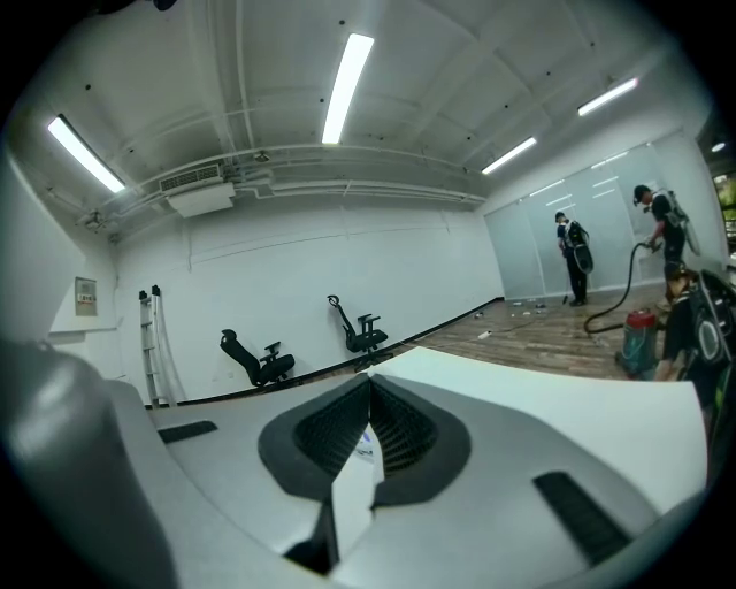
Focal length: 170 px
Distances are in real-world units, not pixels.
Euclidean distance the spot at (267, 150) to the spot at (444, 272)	3.61 metres
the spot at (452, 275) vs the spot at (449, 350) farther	the spot at (452, 275)
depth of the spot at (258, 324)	2.22 metres
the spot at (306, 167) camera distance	2.48 metres
